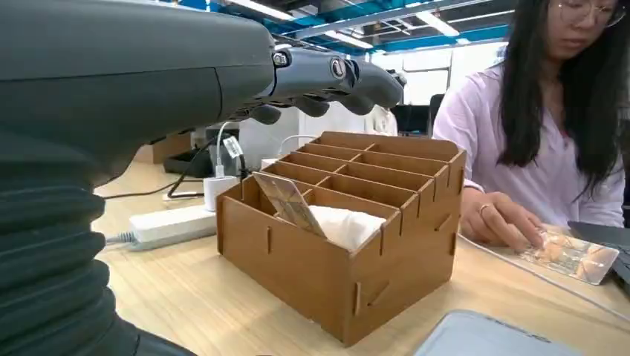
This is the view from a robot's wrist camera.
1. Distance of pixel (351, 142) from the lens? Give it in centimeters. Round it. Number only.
36
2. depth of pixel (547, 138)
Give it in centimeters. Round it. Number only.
55
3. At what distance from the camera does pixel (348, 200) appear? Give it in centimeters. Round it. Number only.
27
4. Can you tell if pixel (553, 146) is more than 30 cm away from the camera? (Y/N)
Y
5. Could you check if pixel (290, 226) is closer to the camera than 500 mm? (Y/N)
Y
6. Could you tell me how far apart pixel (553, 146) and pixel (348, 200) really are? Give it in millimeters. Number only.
487
